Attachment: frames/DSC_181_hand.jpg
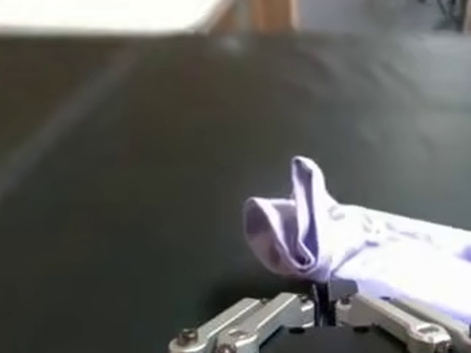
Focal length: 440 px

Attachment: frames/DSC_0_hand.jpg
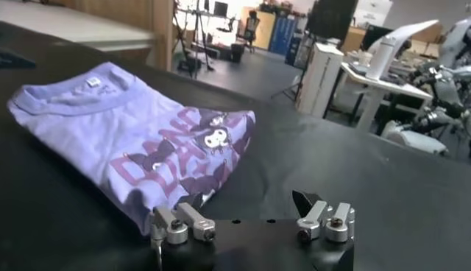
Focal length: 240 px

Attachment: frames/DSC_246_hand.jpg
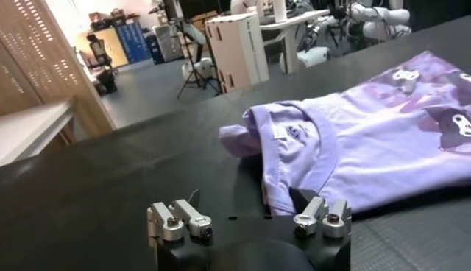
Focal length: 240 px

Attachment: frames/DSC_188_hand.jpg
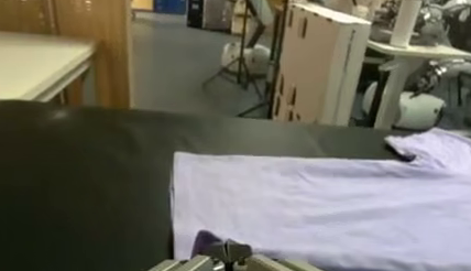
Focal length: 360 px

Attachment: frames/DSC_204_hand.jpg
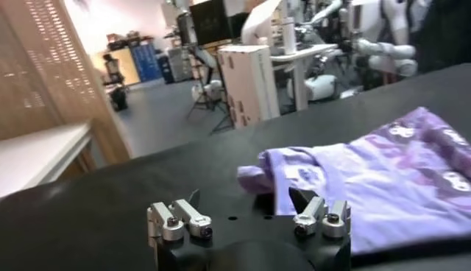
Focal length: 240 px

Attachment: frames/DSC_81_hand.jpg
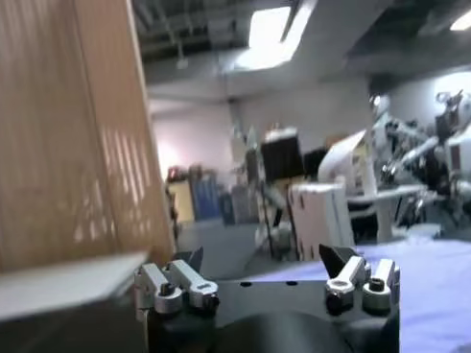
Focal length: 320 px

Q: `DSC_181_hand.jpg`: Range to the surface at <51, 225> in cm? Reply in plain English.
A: The estimated depth of the surface at <51, 225> from the camera is 36.1 centimeters.
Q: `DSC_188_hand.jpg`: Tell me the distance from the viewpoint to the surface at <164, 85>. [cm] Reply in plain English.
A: From where the picture was taken, the surface at <164, 85> is about 337.6 centimeters away.
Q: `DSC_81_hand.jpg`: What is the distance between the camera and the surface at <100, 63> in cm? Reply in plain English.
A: The distance from the camera to the surface at <100, 63> comes out to 147.3 centimeters.
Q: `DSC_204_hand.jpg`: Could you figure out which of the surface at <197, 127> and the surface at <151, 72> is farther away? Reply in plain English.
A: Of the surface at <197, 127> and the surface at <151, 72>, the more distant from the viewpoint is the surface at <151, 72>.
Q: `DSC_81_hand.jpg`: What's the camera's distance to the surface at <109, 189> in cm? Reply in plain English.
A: From the lens, the surface at <109, 189> is about 152.0 centimeters away.
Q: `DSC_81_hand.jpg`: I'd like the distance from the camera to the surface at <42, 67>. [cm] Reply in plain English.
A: From where the picture was taken, the surface at <42, 67> is about 146.8 centimeters away.
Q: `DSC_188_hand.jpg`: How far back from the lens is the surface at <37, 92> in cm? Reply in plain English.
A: The estimated depth of the surface at <37, 92> from the camera is 68.1 centimeters.
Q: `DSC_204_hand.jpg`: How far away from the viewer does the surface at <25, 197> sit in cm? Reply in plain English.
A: The camera sees the surface at <25, 197> at a depth of 47.6 centimeters.
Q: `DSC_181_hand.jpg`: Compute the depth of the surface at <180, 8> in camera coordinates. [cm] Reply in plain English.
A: The surface at <180, 8> has a depth from the camera of 77.5 centimeters.
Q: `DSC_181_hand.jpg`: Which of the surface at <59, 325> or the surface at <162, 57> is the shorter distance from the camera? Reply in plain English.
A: In the depth comparison of the surface at <59, 325> and the surface at <162, 57>, the closer one is the surface at <59, 325>.
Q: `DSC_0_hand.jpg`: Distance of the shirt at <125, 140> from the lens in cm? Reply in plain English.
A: By my estimate, the shirt at <125, 140> is 26.1 centimeters from the camera.
